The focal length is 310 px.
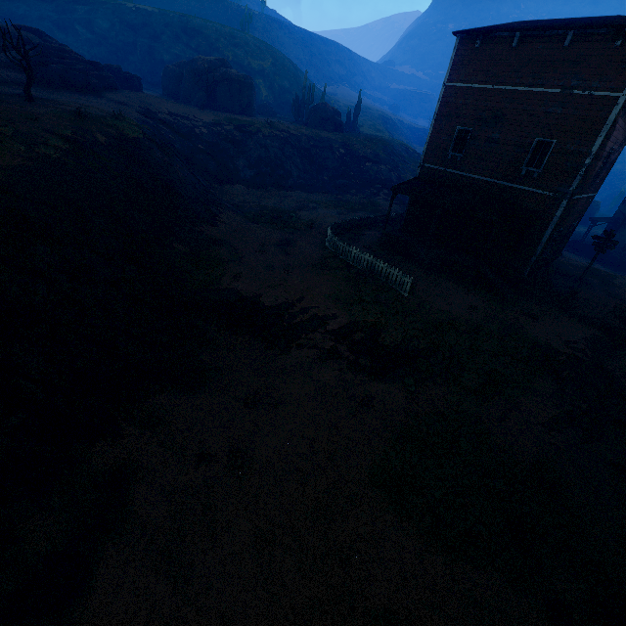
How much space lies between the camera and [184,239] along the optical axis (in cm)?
1580

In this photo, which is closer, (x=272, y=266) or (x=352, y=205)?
(x=272, y=266)

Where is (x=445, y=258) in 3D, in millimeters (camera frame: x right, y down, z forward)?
(7483, -3065, 17672)

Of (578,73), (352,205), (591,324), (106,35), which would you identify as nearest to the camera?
(578,73)

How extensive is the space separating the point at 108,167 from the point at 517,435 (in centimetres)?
2033

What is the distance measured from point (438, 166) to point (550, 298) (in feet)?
31.8

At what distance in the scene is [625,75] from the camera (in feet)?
40.7

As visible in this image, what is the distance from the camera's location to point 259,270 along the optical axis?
15.7 m

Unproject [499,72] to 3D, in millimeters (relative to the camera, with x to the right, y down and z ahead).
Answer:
(9079, -11700, 15250)

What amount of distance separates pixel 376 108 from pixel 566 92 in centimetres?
7404

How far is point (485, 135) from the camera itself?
16328 millimetres

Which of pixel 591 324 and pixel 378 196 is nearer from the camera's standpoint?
pixel 591 324

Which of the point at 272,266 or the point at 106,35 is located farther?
the point at 106,35

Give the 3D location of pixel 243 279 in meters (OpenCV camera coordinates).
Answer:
(-3.39, -1.64, 15.18)

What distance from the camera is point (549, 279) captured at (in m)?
19.4

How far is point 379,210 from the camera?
101ft

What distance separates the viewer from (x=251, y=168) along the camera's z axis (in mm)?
30172

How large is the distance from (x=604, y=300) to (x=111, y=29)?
71651 millimetres

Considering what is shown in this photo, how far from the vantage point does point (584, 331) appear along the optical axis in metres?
14.5

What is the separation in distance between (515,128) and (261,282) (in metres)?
14.5

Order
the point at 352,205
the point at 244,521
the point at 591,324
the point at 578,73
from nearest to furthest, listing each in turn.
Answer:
1. the point at 244,521
2. the point at 578,73
3. the point at 591,324
4. the point at 352,205

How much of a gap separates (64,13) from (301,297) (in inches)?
2710

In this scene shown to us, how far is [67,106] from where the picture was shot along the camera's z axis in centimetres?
1894
